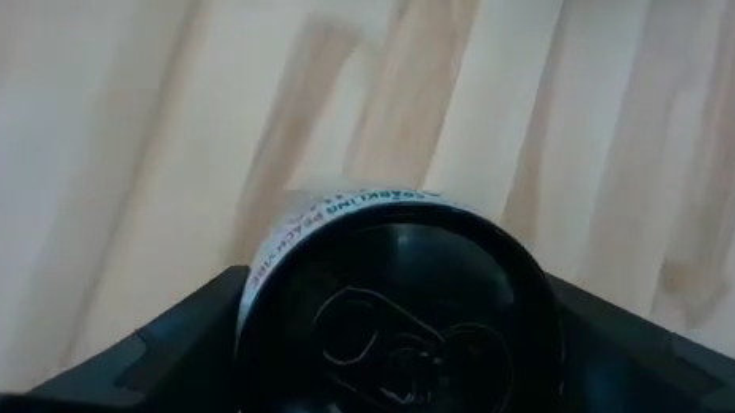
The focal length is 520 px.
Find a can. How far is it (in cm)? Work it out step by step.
Pixel: (401, 353)
Edge pixels: (238, 334), (559, 334)
Size in pixels = 559 − 238 = 321 px
Real size ≈ 5.4 cm
Depth = focal length × real size / size in pixels = 520 × 5.4 / 321 = 8.7 cm
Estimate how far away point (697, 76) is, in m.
0.281
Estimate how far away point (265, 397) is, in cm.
8.3
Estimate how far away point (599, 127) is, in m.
0.276
